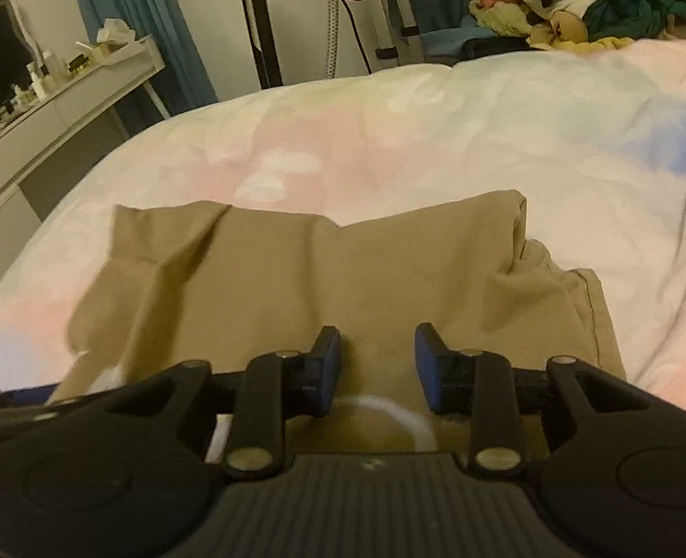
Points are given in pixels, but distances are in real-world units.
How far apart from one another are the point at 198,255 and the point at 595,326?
0.18m

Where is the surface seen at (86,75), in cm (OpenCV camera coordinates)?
(-87.4, -64.3, 110.4)

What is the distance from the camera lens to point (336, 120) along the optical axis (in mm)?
377

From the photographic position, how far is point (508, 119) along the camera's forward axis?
30.2cm

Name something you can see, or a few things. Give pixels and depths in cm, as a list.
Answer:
- pastel duvet (483, 140): 29.6 cm

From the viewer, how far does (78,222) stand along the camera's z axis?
15.78 inches

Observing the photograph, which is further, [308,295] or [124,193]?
[124,193]

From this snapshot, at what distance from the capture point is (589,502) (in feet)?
0.15

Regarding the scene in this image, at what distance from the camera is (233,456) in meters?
0.06

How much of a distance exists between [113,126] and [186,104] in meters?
0.38

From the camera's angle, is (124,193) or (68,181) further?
(68,181)

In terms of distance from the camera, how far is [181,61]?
147.0 centimetres

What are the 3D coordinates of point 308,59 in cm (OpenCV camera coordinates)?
(-14.1, -81.6, 144.0)

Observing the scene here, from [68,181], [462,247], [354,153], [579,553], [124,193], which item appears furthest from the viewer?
[68,181]

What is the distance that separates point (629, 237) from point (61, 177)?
5.813 feet

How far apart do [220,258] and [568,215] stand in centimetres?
18.7

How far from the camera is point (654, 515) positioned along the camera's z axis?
0.128ft

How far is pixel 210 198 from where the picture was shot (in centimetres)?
34.3
